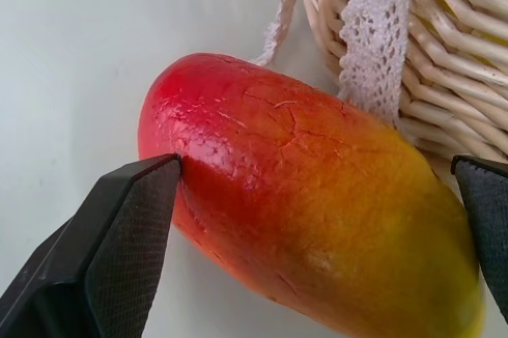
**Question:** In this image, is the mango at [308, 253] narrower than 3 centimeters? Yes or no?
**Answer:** No

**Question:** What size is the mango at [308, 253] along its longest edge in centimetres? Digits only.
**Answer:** 9.4

